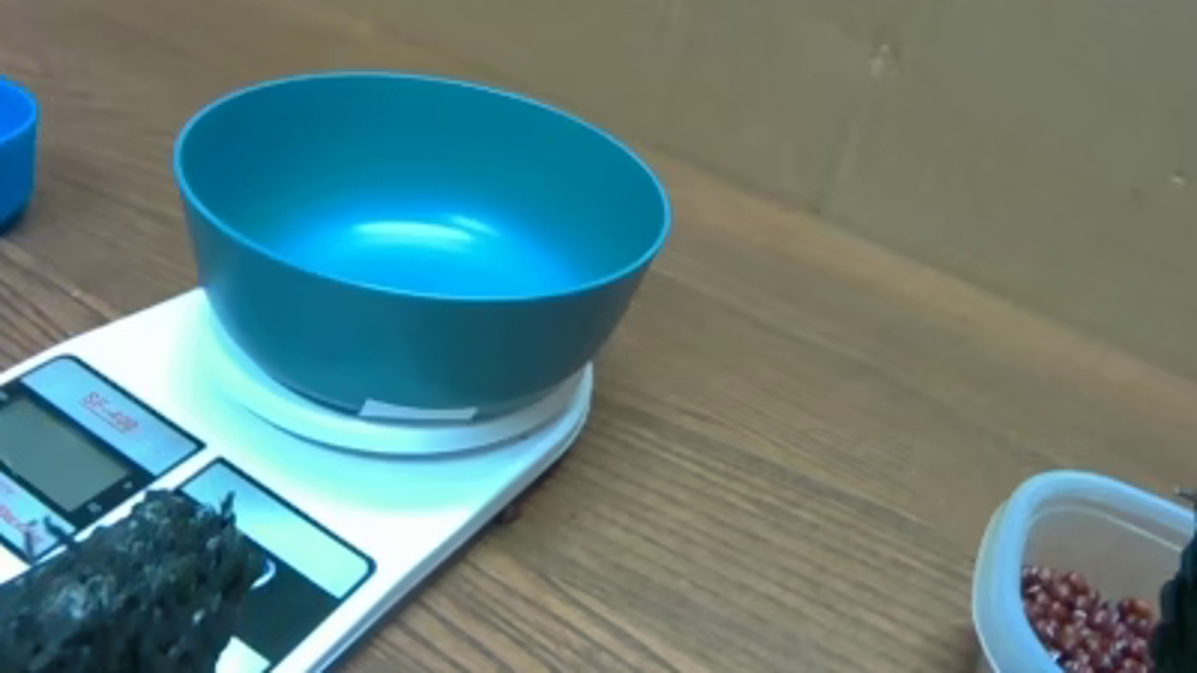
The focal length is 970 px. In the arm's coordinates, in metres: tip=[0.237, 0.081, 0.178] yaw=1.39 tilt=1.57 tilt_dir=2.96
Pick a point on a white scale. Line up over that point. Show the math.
White scale: at (142, 408)
Going straight down, the gripper lands: below the image
Gap right in the image ≈ -0.148 m
Gap up in the image ≈ 0.182 m
Image right, in the arm's axes = (cos(yaw), sin(yaw)) = (cos(1.39), sin(1.39)) = (0.180, 0.984)
Image up, in the arm's axes = (-sin(yaw), cos(yaw)) = (-0.984, 0.180)
Move = gap right × image right + gap up × image up = -0.148 × (0.180, 0.984) + 0.182 × (-0.984, 0.180) = (-0.206, -0.113) m
Goal = tip + move = (0.237, 0.081) + (-0.206, -0.113) = (0.031, -0.032) m
Length of the move = √((-0.206)² + (-0.113)²) = 0.235 m
Lined up already (within 0.02 m)? 0.235 ≥ 0.02, so no
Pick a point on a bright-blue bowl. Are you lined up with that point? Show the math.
Bright-blue bowl: at (429, 225)
Going straight down, the gripper lands: below the image
Gap right in the image ≈ -0.089 m
Gap up in the image ≈ 0.297 m
Image right, in the arm's axes = (cos(yaw), sin(yaw)) = (cos(1.39), sin(1.39)) = (0.180, 0.984)
Image up, in the arm's axes = (-sin(yaw), cos(yaw)) = (-0.984, 0.180)
Move = gap right × image right + gap up × image up = -0.089 × (0.180, 0.984) + 0.297 × (-0.984, 0.180) = (-0.308, -0.034) m
Goal = tip + move = (0.237, 0.081) + (-0.308, -0.034) = (-0.071, 0.047) m
Length of the move = √((-0.308)² + (-0.034)²) = 0.310 m
Lined up (within 0.02 m)? 0.310 ≥ 0.02, so no
